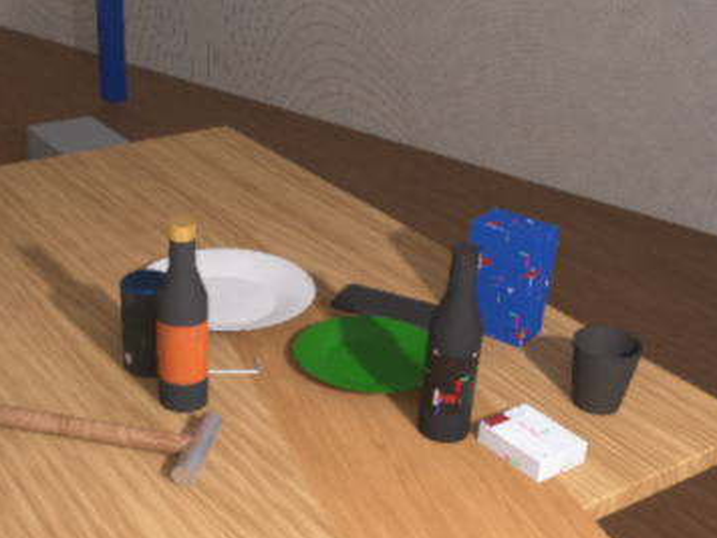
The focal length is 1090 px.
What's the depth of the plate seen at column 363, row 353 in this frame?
1.41m
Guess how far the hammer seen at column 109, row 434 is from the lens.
1.18m
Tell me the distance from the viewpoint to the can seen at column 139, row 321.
1.28m
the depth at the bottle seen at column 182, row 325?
1.21m
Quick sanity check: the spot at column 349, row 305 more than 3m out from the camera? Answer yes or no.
no
